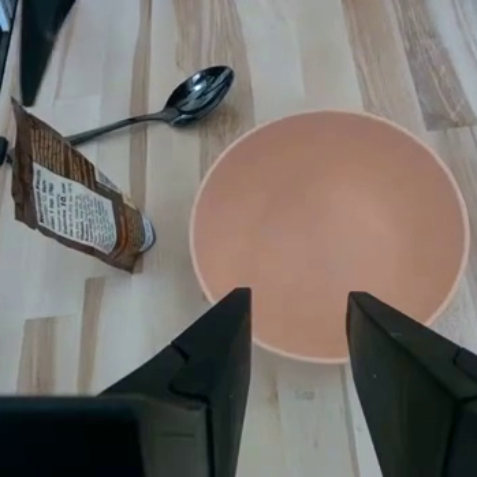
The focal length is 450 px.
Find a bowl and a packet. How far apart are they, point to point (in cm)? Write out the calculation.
Bowl: at (328, 217), depth: about 30.4 cm
Packet: at (73, 205), depth: about 25.5 cm
Difference across the image: about 15.5 cm
Depth difference = 30.4 - 25.5 = 4.9 cm
Straight-line distance = sqrt(difference across the image^2 + depth difference^2) = sqrt(15.5^2 + 4.9^2) = 16.3 cm
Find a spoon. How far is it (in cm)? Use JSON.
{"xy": [197, 96], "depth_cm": 34.9}
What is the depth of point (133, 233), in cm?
30.2
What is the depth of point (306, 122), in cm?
27.2
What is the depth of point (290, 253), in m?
0.301
